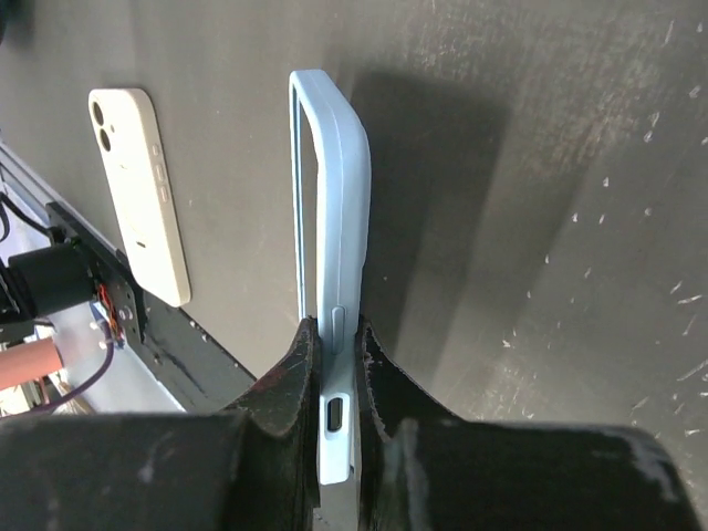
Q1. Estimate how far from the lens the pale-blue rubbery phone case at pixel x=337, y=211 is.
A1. 0.112m

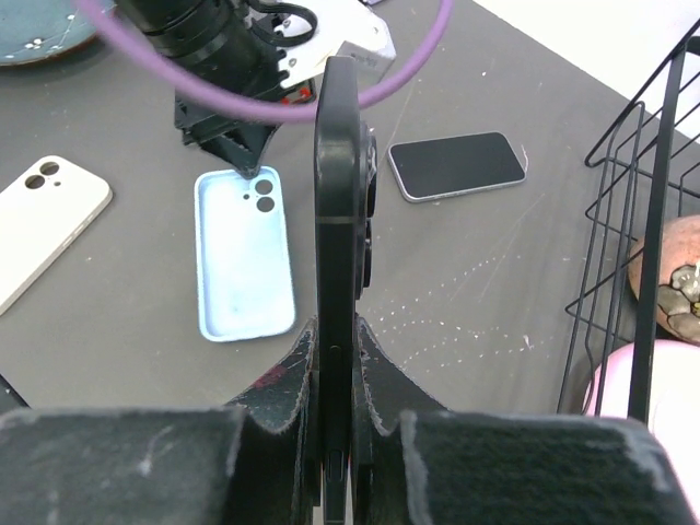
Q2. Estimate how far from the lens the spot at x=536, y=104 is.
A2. 0.533m

